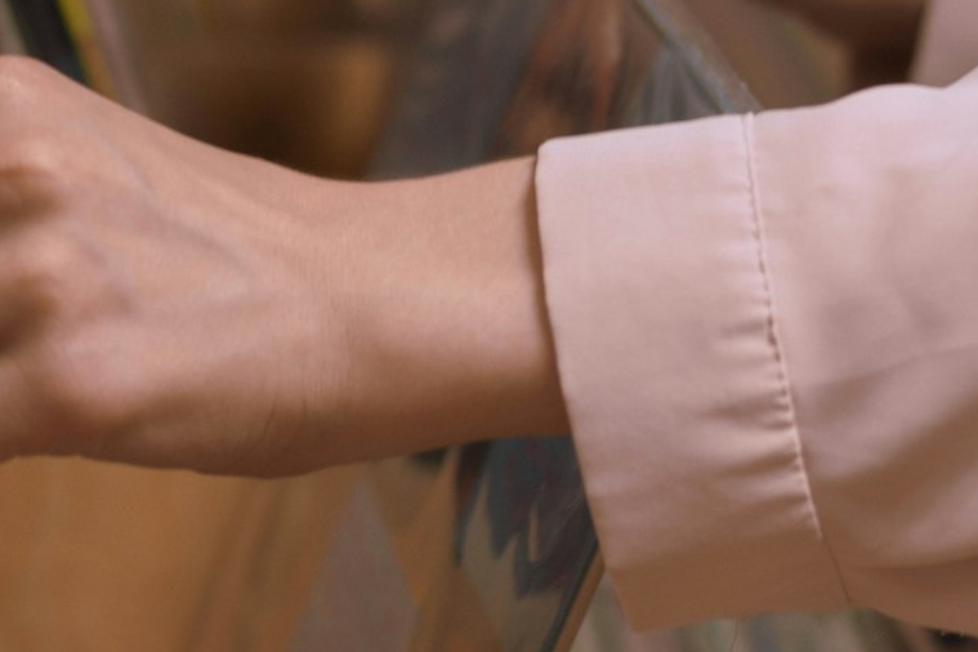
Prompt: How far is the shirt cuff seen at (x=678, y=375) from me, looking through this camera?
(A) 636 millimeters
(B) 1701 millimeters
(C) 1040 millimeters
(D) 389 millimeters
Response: A

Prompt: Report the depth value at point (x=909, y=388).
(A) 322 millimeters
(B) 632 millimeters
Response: B

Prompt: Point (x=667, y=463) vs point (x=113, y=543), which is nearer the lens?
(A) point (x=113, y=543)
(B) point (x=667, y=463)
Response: B

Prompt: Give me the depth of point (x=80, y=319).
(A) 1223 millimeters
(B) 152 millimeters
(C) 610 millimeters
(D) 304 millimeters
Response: C

